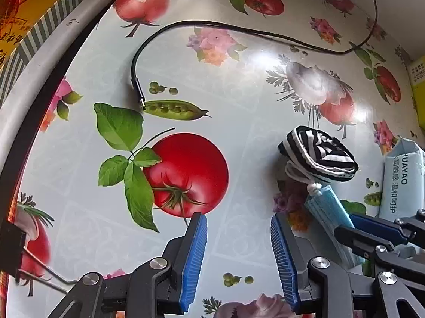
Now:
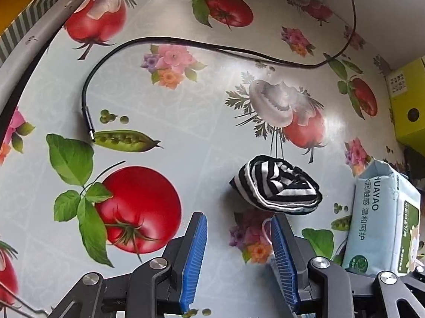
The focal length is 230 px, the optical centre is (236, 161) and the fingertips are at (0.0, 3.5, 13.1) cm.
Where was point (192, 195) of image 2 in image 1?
[239, 162]
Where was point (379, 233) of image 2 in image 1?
[408, 206]
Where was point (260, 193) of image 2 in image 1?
[308, 155]
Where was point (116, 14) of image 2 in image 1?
out of view
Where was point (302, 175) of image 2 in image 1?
[339, 147]
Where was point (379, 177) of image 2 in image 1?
[406, 153]
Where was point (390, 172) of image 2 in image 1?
[416, 149]
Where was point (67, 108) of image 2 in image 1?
[116, 80]
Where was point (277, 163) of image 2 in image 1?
[318, 133]
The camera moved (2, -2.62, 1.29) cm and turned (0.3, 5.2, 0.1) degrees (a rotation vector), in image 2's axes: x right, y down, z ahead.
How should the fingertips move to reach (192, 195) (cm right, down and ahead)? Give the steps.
Match in image 1: (239, 162)
Lens distortion: small
Corrected for the turn = (239, 162) rotated by (-0.3, -5.2, -0.1) degrees = (218, 163)
Shift in y = 163 - 195 = -32 px
Pixels from centre = 163 - 161 = 2 px
Depth = (focal length * move down - pixels from centre * move ahead) / shift = (230 * (-2.62) - 2 * 1.29) / (-32) = (-602.6 - 2.58) / (-32) = -605.18 / (-32) = 18.9 cm
Right of the camera ~ -3.8 cm
Down from the camera ~ 2.9 cm
Offset = (right, down, depth) - fingertips = (-3.8, 2.9, 18.9) - (0.0, 3.5, 13.1) = (-3.8, -0.6, 5.8) cm
Between the fingers? no
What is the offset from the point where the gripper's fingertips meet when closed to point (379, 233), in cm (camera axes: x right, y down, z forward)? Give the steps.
Match in image 1: (408, 206)
Lens distortion: too large to triangulate
Depth ~ 19.9 cm
Right of the camera ~ 14.9 cm
Down from the camera ~ 7.6 cm
Offset = (right, down, depth) - fingertips = (14.9, 7.6, 19.9) - (0.0, 3.5, 13.1) = (14.9, 4.1, 6.8) cm
Between the fingers? no
